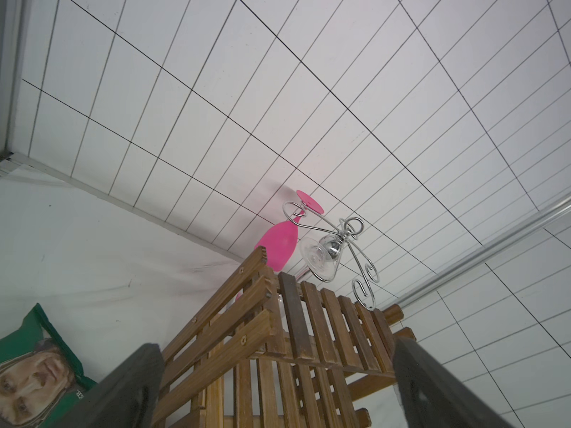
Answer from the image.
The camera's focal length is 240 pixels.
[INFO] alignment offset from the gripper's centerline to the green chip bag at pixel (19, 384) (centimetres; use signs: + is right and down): [-26, 18]
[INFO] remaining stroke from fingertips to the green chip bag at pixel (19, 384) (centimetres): 9
